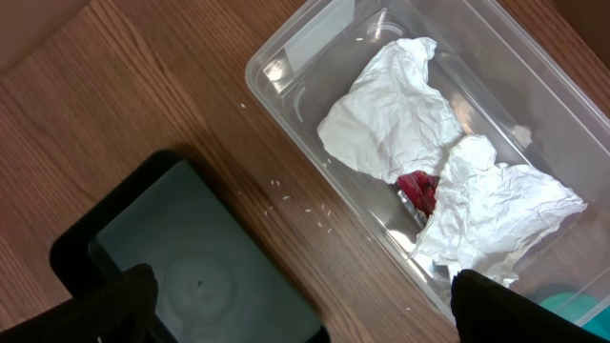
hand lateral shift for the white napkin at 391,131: Right by 8.4cm.
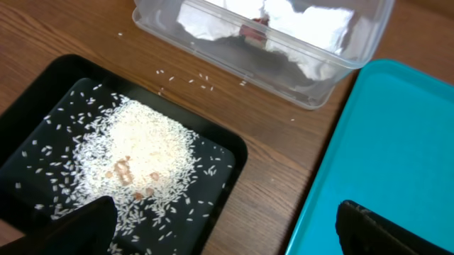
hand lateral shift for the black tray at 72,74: Left by 21.1cm.
